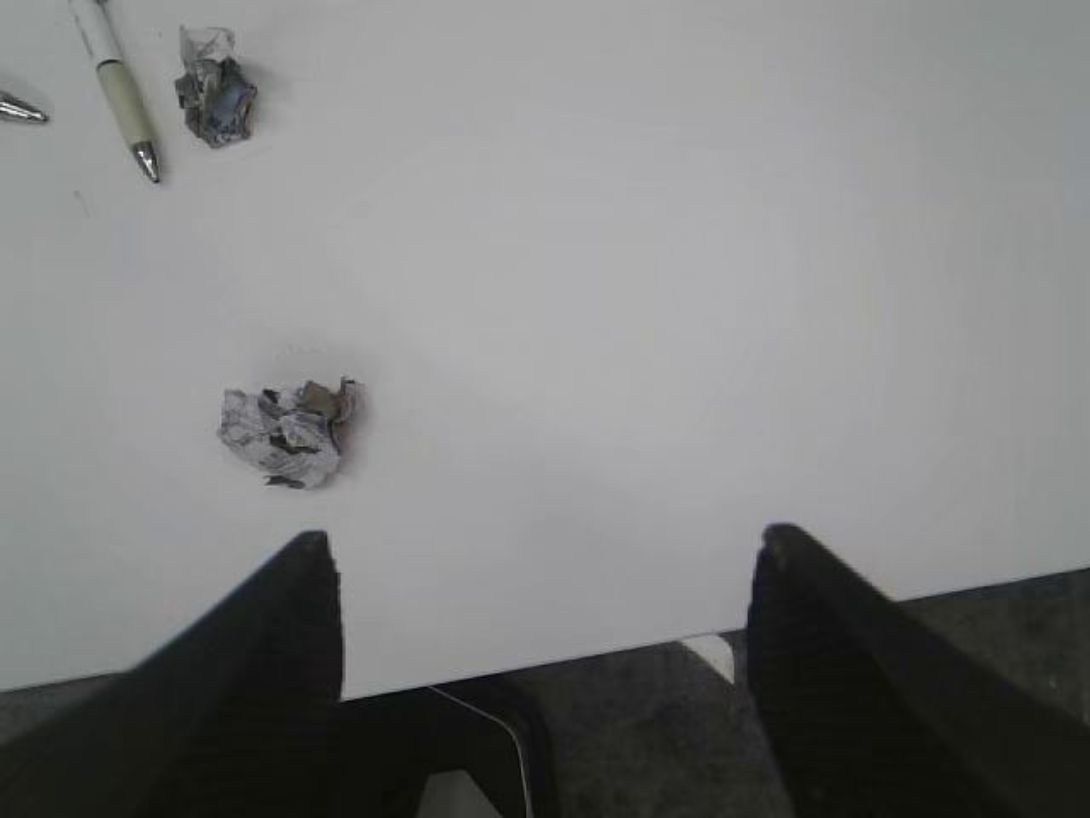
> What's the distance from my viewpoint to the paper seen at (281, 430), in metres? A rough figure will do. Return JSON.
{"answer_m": 0.31}
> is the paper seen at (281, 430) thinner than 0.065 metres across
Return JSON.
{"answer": true}
